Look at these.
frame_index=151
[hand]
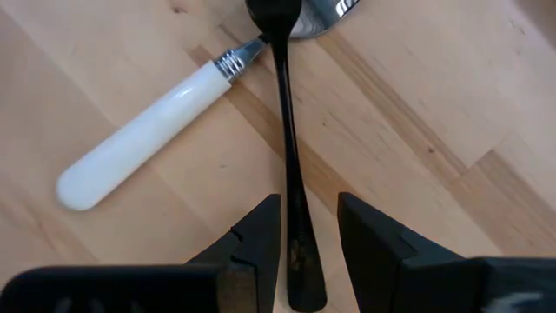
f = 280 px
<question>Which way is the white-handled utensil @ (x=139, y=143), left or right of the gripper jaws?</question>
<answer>left</answer>
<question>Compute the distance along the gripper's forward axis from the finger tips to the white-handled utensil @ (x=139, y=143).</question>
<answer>18 millimeters</answer>
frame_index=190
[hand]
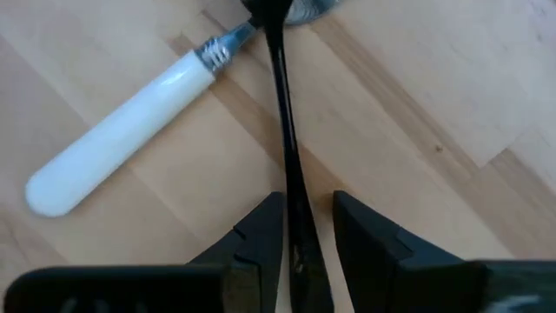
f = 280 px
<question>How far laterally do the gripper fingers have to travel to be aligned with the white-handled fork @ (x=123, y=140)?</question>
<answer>left by 67 millimeters</answer>
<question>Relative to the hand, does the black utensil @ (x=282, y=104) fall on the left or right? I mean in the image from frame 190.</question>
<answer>left</answer>
